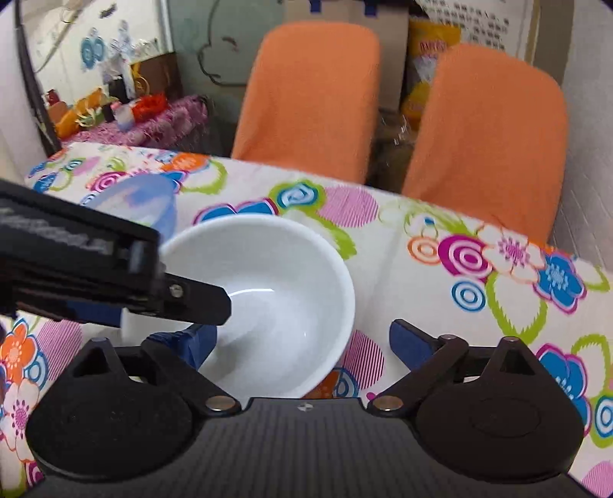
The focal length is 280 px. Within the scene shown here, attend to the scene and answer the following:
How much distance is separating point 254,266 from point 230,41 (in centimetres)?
142.7

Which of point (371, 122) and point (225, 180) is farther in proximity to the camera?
point (371, 122)

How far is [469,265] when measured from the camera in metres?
0.201

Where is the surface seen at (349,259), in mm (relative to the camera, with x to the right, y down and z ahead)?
(32, 7, 209)

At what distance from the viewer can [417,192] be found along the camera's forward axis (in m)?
0.616

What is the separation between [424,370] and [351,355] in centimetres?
9.3

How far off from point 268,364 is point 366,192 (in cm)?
18.2

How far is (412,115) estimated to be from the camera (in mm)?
838

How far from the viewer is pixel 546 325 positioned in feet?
0.513

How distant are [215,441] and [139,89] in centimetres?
177.1

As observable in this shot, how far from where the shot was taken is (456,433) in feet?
0.137

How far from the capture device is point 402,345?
4.70 inches

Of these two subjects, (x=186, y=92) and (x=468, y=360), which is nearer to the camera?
(x=468, y=360)

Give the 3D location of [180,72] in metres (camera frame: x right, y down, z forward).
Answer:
(-0.735, -1.030, 1.309)

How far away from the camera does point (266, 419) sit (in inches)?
2.01

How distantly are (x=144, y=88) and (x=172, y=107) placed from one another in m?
0.268

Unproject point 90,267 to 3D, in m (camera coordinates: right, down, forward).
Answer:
(-0.059, 0.005, 0.061)

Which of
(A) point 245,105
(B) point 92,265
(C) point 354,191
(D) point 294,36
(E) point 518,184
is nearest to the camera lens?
(B) point 92,265

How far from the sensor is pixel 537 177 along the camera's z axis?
47.7cm

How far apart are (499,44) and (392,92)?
0.494m

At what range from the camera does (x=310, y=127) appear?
65.5 cm

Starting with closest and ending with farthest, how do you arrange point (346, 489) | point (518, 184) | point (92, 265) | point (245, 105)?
point (346, 489) → point (92, 265) → point (518, 184) → point (245, 105)

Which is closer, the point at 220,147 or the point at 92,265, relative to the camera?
the point at 92,265
